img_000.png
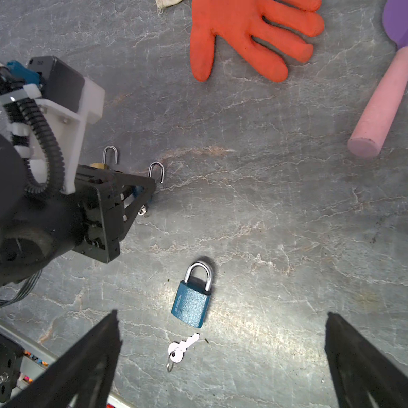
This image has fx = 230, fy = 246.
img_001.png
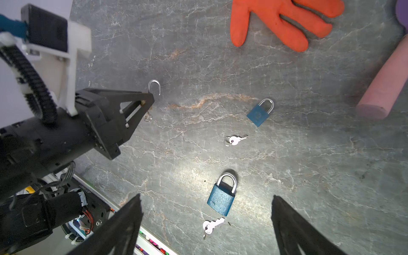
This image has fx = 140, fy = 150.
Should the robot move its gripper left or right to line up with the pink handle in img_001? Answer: right
